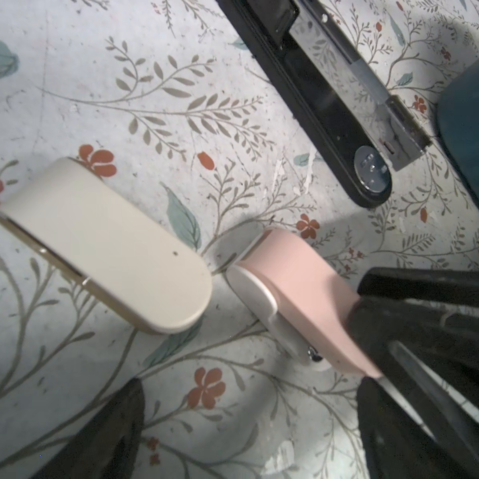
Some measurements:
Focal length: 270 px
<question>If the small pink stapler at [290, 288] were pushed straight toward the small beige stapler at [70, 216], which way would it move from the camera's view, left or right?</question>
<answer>Left.</answer>
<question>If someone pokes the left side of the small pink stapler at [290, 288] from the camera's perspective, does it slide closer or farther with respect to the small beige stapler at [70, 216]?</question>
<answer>Farther.</answer>
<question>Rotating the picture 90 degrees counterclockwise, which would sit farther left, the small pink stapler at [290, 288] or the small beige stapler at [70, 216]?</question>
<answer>The small beige stapler.</answer>
